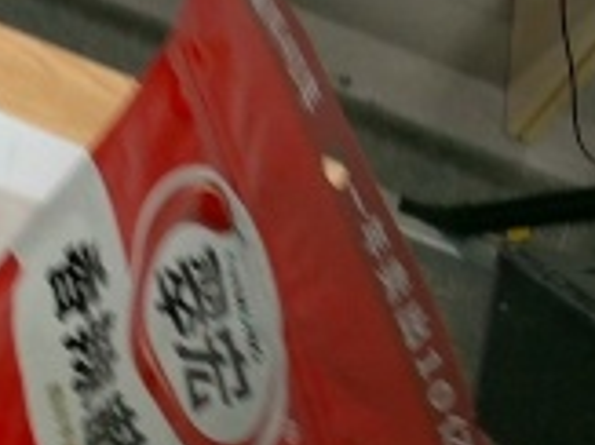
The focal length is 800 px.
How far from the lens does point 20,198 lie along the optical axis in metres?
0.278

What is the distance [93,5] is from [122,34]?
0.298ft

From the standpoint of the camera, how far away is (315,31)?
162.5cm

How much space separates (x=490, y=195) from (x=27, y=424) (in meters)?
1.311

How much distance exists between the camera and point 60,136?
0.443 metres

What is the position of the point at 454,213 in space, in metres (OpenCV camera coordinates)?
(0.240, -0.014, 1.364)

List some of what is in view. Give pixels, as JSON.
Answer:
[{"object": "packet", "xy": [239, 344]}]

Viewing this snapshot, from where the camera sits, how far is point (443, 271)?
1.342 m

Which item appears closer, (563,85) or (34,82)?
(34,82)

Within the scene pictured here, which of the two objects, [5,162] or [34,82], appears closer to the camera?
[5,162]

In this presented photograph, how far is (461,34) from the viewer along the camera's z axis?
70.27 inches

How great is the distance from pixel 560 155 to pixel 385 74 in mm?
356

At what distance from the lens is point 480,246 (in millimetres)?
1388

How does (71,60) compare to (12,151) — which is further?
(71,60)

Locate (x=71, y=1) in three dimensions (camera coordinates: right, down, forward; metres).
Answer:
(-0.423, -0.417, 1.443)

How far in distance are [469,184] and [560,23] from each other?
37.1cm

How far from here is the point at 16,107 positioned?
0.443 metres

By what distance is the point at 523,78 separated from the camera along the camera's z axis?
1652mm
